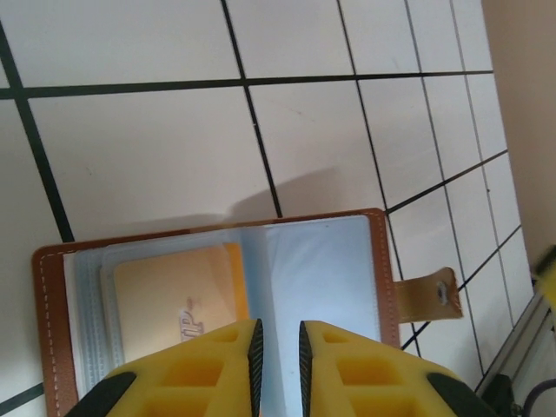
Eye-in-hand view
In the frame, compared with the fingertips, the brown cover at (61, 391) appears lower.
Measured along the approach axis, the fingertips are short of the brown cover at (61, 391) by 7 mm.
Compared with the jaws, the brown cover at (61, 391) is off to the left.
